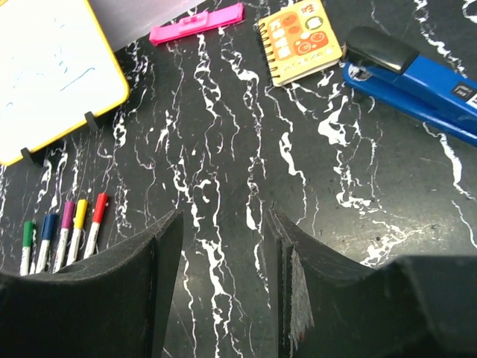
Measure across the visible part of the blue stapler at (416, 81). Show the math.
Real span: about 4.9 cm
Edge pixels: (402, 110), (428, 59)
Span in pixels = sqrt((428 - 402)^2 + (110 - 59)^2) = 57 px
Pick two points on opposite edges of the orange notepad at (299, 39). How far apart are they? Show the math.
Real span: about 8.0 cm
Edge pixels: (266, 53), (331, 27)
Span in pixels = sqrt((331 - 266)^2 + (53 - 27)^2) = 70 px
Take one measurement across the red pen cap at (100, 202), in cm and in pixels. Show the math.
Real span: about 4.1 cm
Edge pixels: (96, 221), (103, 192)
Span in pixels = sqrt((103 - 96)^2 + (221 - 192)^2) = 30 px
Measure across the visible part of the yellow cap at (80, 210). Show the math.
Real span: about 4.2 cm
Edge pixels: (77, 227), (83, 199)
Span in pixels = sqrt((83 - 77)^2 + (227 - 199)^2) = 29 px
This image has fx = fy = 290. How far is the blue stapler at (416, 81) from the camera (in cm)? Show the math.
Depth = focal length * real span / span in pixels = 290 * 4.9 / 57 = 24.9 cm
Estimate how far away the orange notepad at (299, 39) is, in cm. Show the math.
Depth = focal length * real span / span in pixels = 290 * 8.0 / 70 = 33.1 cm
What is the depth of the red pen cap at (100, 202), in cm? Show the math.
Depth = focal length * real span / span in pixels = 290 * 4.1 / 30 = 39.6 cm
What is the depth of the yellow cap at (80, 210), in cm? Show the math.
Depth = focal length * real span / span in pixels = 290 * 4.2 / 29 = 42.0 cm
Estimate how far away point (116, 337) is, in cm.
6.6
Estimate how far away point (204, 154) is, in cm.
37.3
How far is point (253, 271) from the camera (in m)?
0.304
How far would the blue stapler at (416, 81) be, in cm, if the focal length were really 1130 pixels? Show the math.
Depth = focal length * real span / span in pixels = 1130 * 4.9 / 57 = 97.1 cm
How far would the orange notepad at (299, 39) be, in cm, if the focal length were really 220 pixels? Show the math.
Depth = focal length * real span / span in pixels = 220 * 8.0 / 70 = 25.1 cm
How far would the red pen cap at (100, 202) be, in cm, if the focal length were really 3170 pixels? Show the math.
Depth = focal length * real span / span in pixels = 3170 * 4.1 / 30 = 433.2 cm
